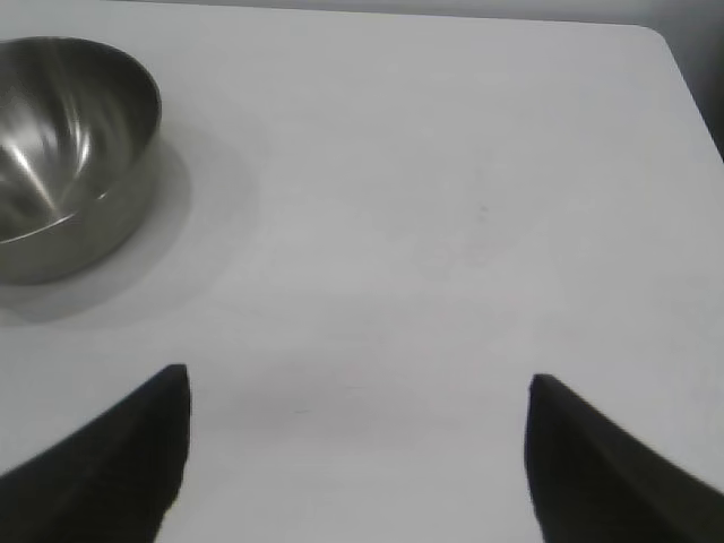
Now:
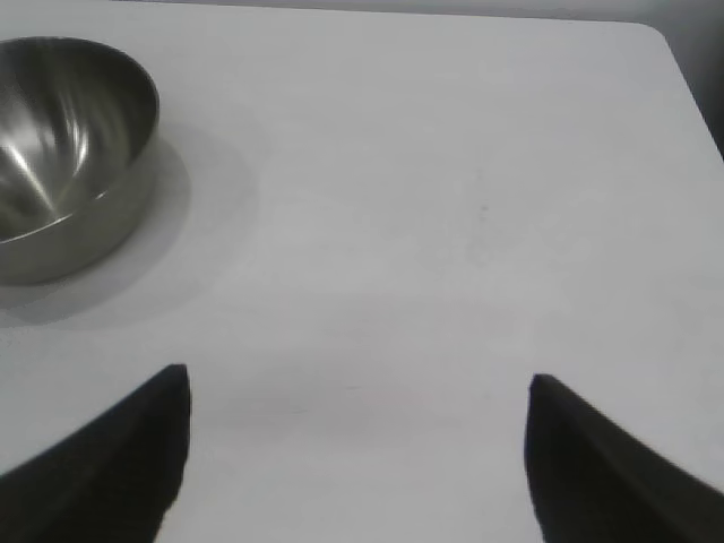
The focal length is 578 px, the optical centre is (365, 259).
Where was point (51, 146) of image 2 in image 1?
[53, 146]
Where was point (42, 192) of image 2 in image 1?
[44, 192]
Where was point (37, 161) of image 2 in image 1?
[39, 161]
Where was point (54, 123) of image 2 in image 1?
[56, 124]
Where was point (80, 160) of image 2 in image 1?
[82, 160]
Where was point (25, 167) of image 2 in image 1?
[27, 168]
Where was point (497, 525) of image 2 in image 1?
[496, 525]
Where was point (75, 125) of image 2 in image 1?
[77, 125]
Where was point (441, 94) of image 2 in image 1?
[442, 95]
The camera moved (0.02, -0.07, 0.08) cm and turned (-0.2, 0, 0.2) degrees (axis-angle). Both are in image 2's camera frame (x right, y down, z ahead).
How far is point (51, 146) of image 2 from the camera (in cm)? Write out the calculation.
Same point in image 1: (53, 146)
Lens distortion: small
With the camera's turn undone = (53, 146) rotated by (0.2, 0, -0.2) degrees = (52, 145)
Parallax in x = 52 − 51 = 1 px, too small to triangulate
Estimated depth ≈ 46.2 cm
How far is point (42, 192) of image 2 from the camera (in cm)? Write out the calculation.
Same point in image 1: (44, 192)
Lens distortion: small
With the camera's turn undone = (44, 192) rotated by (0.2, 0, -0.2) degrees = (44, 191)
Parallax in x = 44 − 42 = 2 px, too small to triangulate
Estimated depth ≈ 44.4 cm
